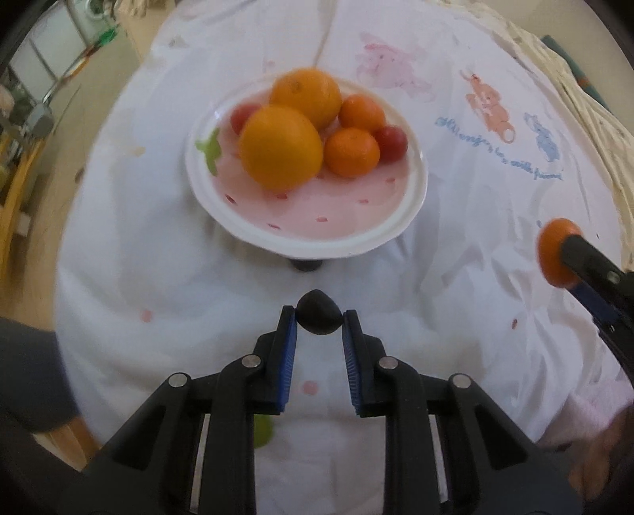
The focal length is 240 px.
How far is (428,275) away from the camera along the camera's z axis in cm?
18.6

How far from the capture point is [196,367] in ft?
0.45

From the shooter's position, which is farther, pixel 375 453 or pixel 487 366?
pixel 487 366

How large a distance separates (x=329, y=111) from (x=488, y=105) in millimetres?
286

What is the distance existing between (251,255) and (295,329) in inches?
2.90

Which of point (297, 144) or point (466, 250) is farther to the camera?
point (466, 250)

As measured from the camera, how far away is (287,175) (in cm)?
15.2

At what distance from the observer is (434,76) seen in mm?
247

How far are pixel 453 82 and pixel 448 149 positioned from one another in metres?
0.16

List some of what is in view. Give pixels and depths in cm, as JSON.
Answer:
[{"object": "plate", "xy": [253, 233], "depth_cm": 15.0}, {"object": "green fruit", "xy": [263, 432], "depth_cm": 11.8}]

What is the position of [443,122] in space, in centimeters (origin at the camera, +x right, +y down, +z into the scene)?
(14.3, -15.2, 22.3)

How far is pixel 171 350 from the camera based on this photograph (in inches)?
5.37

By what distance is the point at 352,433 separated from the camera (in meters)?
0.14

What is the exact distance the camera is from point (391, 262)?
187 mm

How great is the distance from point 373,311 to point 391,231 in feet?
0.20

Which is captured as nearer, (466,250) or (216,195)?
(216,195)

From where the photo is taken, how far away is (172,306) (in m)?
0.15

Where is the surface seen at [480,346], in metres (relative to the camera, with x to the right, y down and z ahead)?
(0.138, 0.078, 0.165)
